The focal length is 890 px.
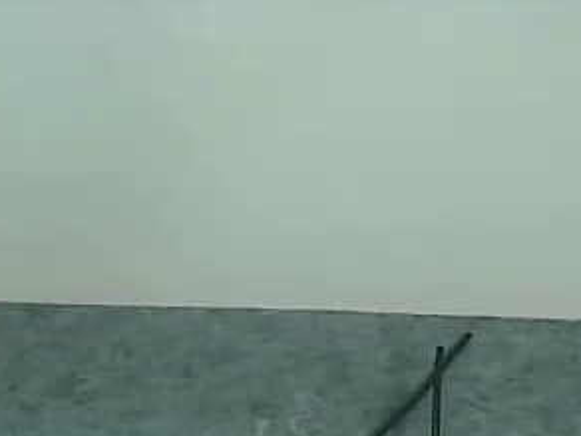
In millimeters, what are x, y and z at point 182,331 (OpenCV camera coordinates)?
(-61, 64, 504)

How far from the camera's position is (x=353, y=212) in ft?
1.526

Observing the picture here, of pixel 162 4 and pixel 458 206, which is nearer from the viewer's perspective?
pixel 162 4

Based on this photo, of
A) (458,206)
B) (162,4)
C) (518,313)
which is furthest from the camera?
(518,313)

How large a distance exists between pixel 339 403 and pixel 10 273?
20.4 centimetres

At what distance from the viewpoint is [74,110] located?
1.421ft

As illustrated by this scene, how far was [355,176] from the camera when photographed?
1.474ft

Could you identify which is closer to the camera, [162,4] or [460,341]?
[162,4]

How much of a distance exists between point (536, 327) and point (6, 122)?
0.296 metres

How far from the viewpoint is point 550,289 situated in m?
0.492

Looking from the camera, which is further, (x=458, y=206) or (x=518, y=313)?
(x=518, y=313)

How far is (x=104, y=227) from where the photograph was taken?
486mm

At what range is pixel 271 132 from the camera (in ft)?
1.424

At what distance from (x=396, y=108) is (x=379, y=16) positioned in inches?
1.91

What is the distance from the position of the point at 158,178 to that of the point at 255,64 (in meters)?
0.088

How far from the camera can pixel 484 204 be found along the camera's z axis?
45.5 centimetres

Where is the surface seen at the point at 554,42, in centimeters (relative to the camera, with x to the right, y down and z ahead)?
(11.1, -7.3, 38.9)

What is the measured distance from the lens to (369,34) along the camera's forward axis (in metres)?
0.393

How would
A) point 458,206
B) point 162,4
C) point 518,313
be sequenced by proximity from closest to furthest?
1. point 162,4
2. point 458,206
3. point 518,313

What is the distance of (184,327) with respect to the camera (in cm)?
50.6

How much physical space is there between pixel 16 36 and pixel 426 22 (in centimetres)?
17.9

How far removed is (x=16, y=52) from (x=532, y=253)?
0.900 feet

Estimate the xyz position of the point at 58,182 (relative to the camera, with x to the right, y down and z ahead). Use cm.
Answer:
(-11.9, -1.8, 46.5)
